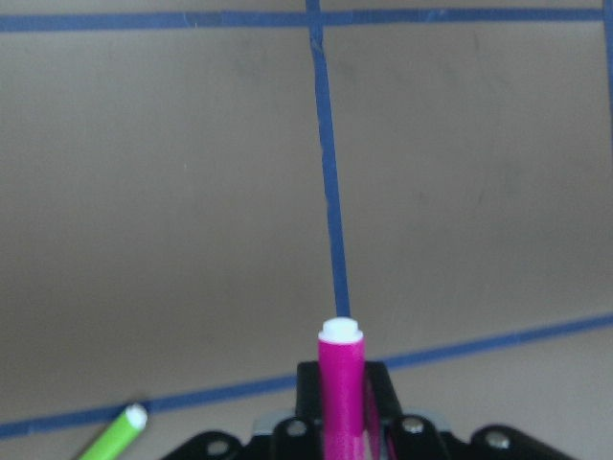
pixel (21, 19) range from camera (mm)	264
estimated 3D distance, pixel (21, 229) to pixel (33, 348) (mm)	73
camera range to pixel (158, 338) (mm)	286
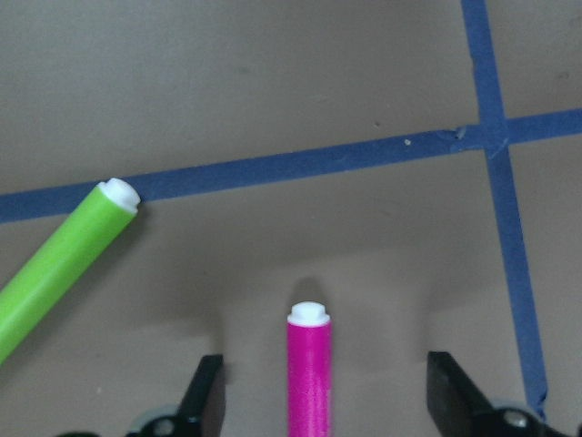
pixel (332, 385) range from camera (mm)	158
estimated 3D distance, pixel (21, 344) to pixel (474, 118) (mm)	186
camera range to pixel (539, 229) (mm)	166
